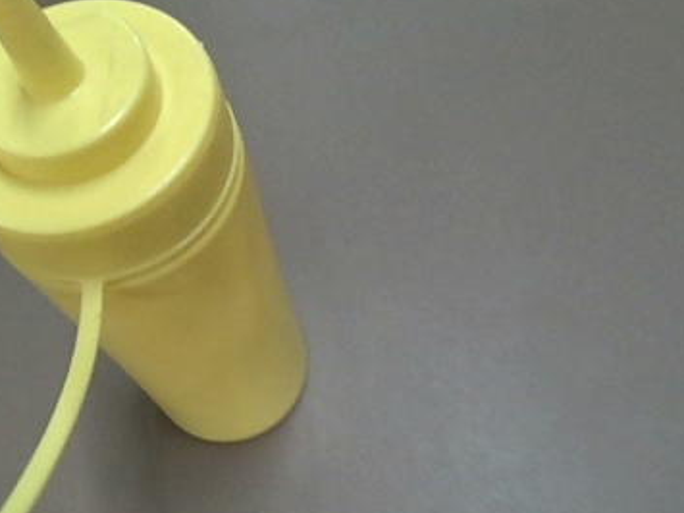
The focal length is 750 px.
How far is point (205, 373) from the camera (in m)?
0.223
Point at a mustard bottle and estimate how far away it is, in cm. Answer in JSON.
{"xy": [91, 147], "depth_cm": 14.3}
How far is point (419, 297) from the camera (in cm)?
30.8
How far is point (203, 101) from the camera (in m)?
0.154
